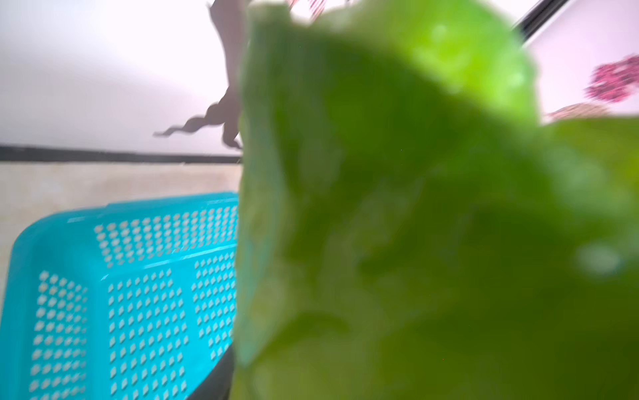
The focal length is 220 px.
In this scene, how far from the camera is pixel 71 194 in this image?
324 millimetres

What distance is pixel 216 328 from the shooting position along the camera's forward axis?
32.0cm

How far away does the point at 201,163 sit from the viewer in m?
0.47

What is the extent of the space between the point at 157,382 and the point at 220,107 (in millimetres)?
398

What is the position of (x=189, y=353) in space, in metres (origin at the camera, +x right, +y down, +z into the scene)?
(-0.176, 0.199, 0.292)

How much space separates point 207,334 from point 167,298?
0.07 metres

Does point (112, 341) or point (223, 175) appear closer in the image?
point (112, 341)

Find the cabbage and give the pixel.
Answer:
[414, 207]

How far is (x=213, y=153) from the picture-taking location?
0.49m

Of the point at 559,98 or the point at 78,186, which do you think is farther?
the point at 559,98

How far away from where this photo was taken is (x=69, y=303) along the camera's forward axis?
24.8cm

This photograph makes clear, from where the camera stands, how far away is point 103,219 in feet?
0.81

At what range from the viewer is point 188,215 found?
0.30m

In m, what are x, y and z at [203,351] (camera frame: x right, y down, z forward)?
(-0.161, 0.202, 0.301)

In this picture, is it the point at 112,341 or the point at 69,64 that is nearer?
the point at 112,341

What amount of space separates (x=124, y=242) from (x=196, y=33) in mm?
285

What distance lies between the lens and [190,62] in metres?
0.35

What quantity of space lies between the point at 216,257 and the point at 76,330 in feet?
0.53
